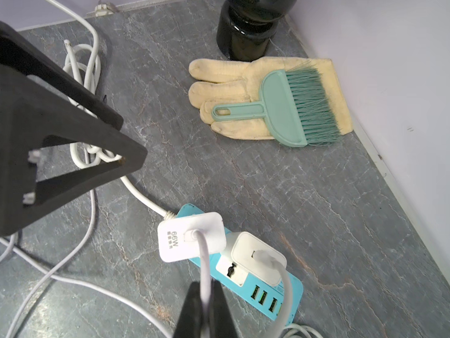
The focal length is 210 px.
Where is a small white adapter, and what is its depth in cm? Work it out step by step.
Location: (178, 244)
Edge pixels: (159, 242), (224, 230)
Apparent size = √((224 − 159)² + (242 − 230)²) = 66 px
Actual size ≈ 4.2 cm
Depth = focal length × actual size / apparent size = 210 × 4.2 / 66 = 13.4 cm
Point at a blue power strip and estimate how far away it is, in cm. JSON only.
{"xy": [264, 296], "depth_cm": 21.6}
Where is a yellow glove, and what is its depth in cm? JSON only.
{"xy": [233, 79], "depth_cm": 32.8}
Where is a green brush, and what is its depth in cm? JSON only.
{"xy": [293, 105], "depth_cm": 31.0}
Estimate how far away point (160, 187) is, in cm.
26.7
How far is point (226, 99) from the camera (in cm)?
30.6
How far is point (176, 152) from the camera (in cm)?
28.3
